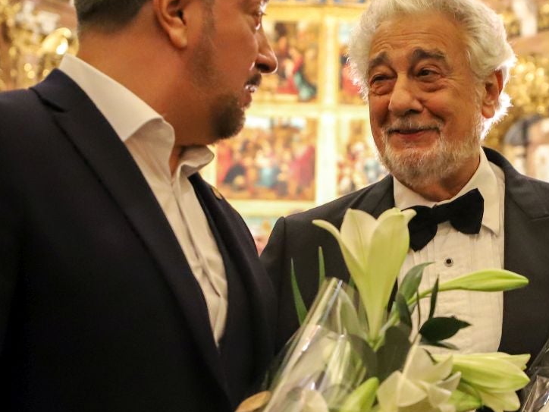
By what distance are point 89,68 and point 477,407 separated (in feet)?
2.47

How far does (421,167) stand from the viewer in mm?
2566

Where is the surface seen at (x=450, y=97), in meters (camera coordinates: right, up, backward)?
(0.36, 0.22, -2.56)

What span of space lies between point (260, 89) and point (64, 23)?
2.43 m

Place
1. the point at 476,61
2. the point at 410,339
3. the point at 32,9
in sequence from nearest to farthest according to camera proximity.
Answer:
1. the point at 410,339
2. the point at 476,61
3. the point at 32,9

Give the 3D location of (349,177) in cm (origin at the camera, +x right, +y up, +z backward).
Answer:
(91, 34, -1536)

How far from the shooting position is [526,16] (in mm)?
15133

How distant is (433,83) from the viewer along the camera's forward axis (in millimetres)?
2577

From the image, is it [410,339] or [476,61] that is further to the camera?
[476,61]

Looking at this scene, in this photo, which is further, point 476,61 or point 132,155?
point 476,61

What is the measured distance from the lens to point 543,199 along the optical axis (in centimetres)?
259

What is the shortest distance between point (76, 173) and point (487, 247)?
3.46ft

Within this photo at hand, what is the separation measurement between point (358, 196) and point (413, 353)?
1.28m

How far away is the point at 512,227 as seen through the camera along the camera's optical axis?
257cm

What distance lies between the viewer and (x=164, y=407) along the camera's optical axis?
171cm

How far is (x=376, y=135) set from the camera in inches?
104

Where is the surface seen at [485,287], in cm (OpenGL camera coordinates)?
(30, -11, -174)

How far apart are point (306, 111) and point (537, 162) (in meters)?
2.91

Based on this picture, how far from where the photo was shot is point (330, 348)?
1.64 m

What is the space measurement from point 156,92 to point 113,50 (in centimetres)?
9

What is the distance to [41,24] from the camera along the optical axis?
14691 millimetres

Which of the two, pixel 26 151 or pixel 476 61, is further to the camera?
pixel 476 61

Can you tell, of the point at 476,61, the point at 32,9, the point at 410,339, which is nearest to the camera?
the point at 410,339
